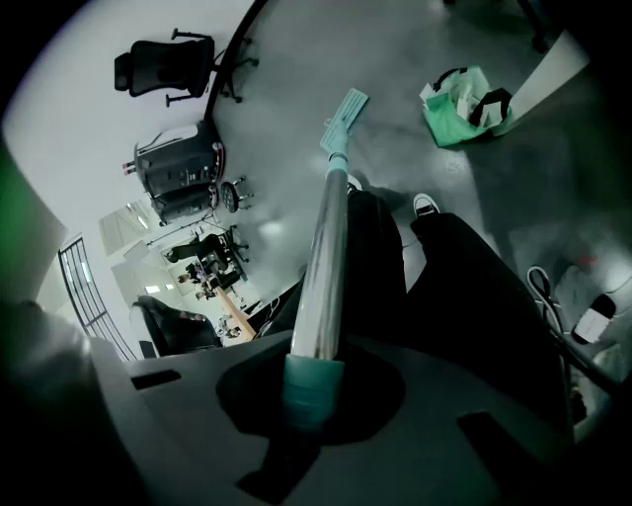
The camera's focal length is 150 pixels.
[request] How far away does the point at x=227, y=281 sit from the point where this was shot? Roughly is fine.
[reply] Close to 3.1 m.
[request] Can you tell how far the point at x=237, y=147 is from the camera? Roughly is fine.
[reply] Its depth is about 1.3 m.
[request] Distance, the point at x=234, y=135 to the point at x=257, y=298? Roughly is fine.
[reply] About 3.2 m apart.
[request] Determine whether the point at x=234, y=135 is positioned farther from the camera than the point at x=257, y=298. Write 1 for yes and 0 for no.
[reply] 0
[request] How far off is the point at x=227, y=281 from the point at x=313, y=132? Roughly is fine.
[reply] Approximately 3.4 m.
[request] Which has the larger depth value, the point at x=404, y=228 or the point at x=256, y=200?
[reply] I think the point at x=256, y=200.
